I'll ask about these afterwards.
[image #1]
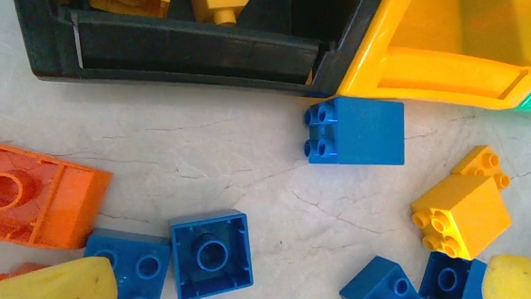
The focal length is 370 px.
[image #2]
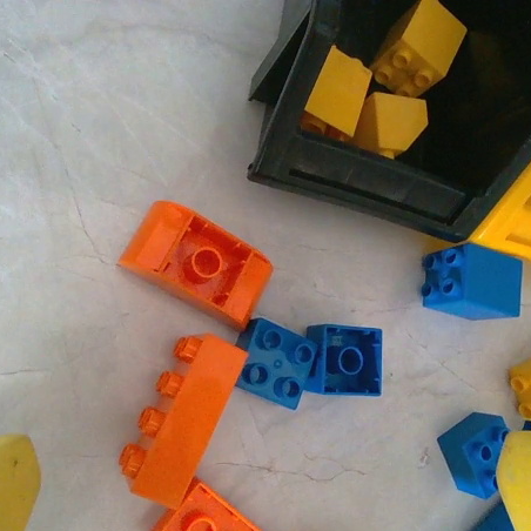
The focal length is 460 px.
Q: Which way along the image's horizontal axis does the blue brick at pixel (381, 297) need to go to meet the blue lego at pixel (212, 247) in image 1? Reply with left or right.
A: left
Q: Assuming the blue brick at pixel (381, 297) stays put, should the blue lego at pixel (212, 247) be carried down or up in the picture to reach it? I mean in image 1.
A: down
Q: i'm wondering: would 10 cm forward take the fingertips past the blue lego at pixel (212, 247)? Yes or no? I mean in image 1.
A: yes
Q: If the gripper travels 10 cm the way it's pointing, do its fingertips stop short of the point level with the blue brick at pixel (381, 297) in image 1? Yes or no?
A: no
